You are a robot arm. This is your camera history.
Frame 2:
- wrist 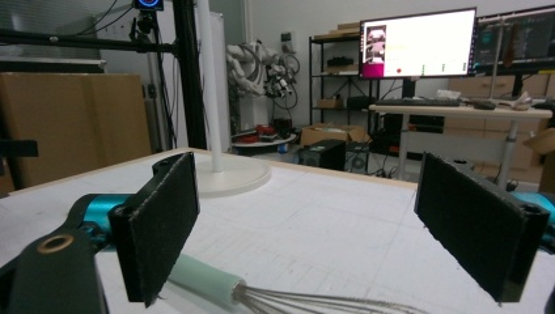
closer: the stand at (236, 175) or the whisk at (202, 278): the whisk
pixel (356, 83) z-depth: 3.36 m
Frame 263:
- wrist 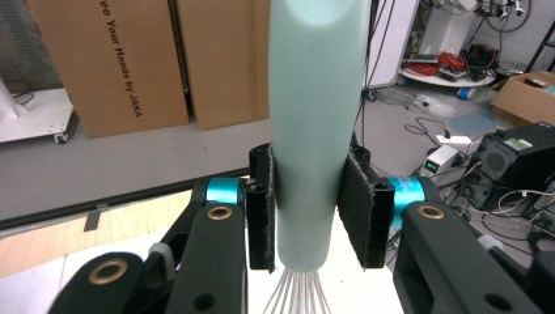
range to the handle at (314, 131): 0.08 m
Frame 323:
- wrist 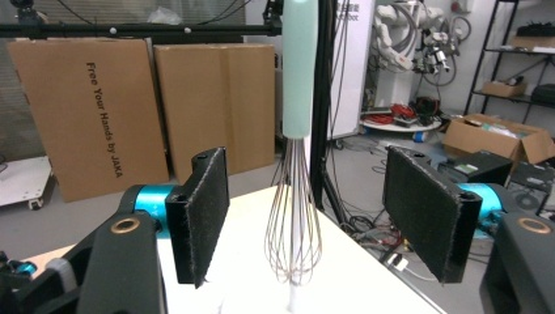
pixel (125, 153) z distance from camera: 1.80 m
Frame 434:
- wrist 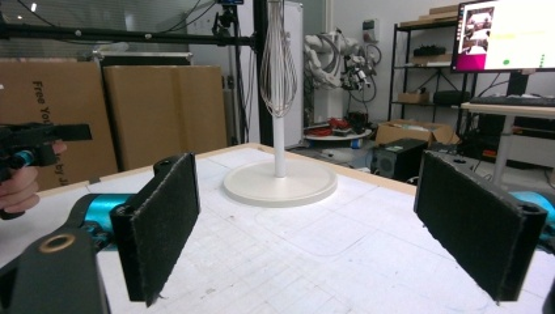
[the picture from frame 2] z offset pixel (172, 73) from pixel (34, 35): 1.11 m
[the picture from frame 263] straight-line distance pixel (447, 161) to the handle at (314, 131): 1.67 m
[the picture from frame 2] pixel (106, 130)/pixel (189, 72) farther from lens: pixel (106, 130)
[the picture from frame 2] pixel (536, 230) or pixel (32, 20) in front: pixel (536, 230)
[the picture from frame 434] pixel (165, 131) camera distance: 1.98 m
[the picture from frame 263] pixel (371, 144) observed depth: 1.86 m
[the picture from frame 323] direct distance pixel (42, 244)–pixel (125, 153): 0.63 m
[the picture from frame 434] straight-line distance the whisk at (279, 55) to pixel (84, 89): 1.71 m
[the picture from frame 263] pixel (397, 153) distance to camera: 1.80 m
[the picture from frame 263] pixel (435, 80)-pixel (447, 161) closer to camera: pixel (447, 161)
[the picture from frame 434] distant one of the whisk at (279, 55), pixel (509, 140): pixel (509, 140)
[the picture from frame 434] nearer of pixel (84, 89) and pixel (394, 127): pixel (84, 89)
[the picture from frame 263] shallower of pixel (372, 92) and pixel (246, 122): pixel (246, 122)
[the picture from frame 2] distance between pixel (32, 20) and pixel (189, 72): 1.76 m
